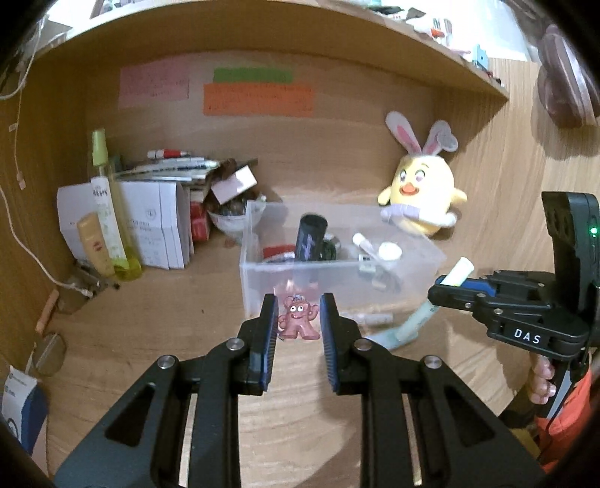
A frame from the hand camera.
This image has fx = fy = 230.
What's the distance to the tall yellow-green bottle from the camera position (mm)? Reply in plain English. Somewhere near 223 millimetres.
Work out how far the point at x=120, y=223 is from the wooden desk at x=149, y=330. (in mm) Reply in plain English. ~148 millimetres
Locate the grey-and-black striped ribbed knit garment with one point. I can't see the grey-and-black striped ribbed knit garment here.
yellow chick plush visible? Yep.
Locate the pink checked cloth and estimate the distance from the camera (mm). I don't see a pink checked cloth.
